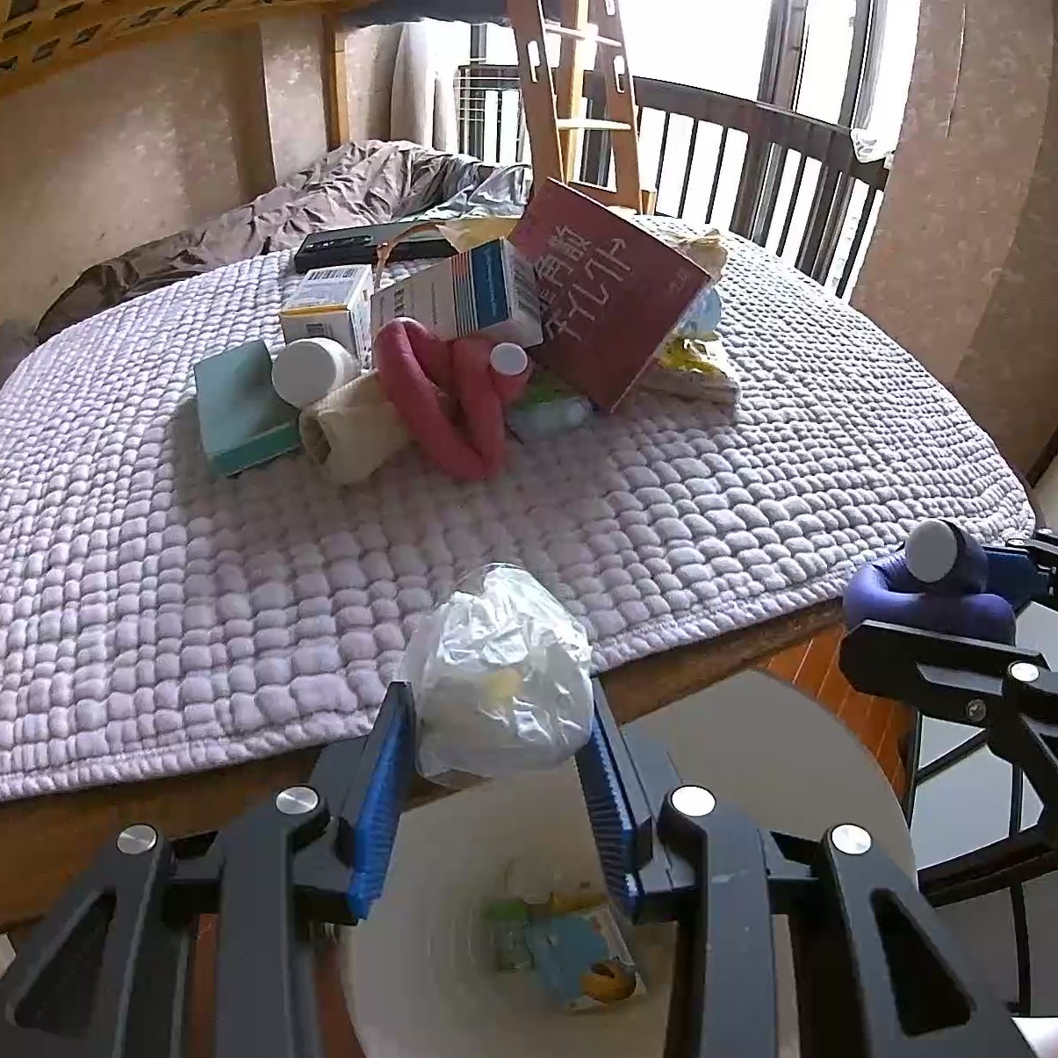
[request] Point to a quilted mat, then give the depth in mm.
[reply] <231, 580>, 176 mm
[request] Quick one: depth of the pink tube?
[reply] That's 197 mm.
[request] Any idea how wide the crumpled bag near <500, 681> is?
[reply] I'd estimate 37 mm.
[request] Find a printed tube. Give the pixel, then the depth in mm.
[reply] This photo doesn't show any printed tube.
